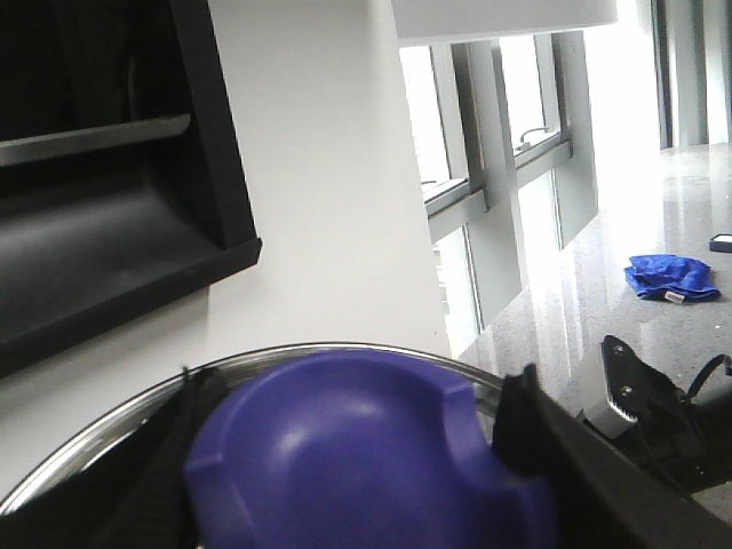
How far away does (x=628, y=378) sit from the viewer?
1.149 ft

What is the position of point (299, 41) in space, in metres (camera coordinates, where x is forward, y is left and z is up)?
(0.579, 0.070, 0.213)

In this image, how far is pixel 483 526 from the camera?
0.261ft

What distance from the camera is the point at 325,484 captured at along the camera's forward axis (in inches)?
3.38

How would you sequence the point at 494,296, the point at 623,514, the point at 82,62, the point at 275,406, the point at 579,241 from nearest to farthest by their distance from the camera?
the point at 623,514
the point at 275,406
the point at 82,62
the point at 579,241
the point at 494,296

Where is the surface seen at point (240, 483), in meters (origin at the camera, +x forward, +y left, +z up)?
(0.081, 0.018, -0.034)

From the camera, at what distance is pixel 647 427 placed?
0.370m

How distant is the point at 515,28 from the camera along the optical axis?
1319 mm

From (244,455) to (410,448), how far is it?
0.026 meters

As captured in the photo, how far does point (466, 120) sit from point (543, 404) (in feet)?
5.393

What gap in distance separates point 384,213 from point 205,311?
295 millimetres

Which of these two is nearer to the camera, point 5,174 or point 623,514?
point 623,514

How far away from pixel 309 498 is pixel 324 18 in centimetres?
60.2

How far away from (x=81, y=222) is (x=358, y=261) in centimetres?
35.4

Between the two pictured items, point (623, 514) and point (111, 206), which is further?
point (111, 206)

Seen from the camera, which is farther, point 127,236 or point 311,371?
point 127,236

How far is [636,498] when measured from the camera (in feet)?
0.221

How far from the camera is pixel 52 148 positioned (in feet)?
1.057

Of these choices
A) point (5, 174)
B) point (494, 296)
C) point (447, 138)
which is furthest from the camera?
point (494, 296)

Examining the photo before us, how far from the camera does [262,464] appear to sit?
0.085 metres

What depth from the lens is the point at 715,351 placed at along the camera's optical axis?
772 millimetres

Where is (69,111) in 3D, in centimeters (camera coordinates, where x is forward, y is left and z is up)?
(37.0, 19.5, 9.0)

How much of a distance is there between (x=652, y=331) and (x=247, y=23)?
720 mm
